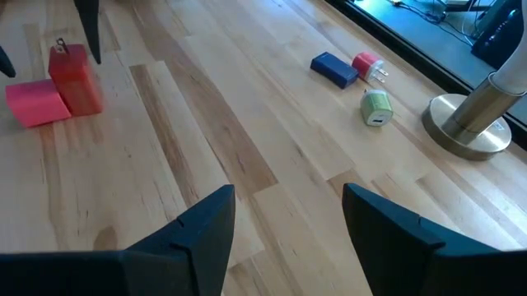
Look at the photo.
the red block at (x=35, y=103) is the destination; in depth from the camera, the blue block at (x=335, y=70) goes closer
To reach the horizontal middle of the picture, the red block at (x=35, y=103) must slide right.
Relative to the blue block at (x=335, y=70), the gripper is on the left.
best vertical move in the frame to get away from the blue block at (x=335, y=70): down
